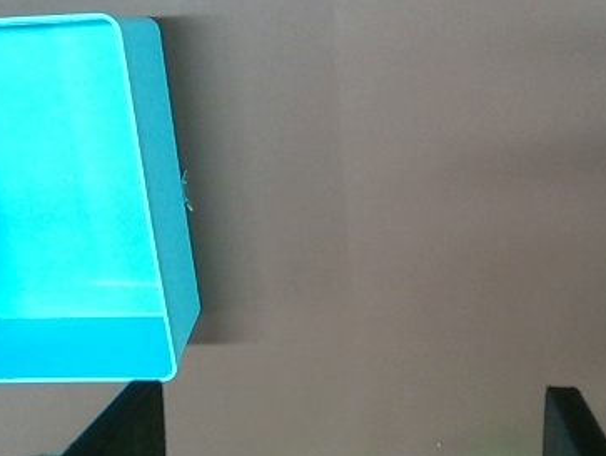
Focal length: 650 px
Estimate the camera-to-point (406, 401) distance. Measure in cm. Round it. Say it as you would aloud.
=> Seventy centimetres.
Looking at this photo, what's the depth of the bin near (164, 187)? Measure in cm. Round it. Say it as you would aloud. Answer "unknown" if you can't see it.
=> Sixty-one centimetres.
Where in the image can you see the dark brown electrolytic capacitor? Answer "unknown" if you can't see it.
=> unknown
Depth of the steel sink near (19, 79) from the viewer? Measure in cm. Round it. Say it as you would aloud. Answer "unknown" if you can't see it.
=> unknown
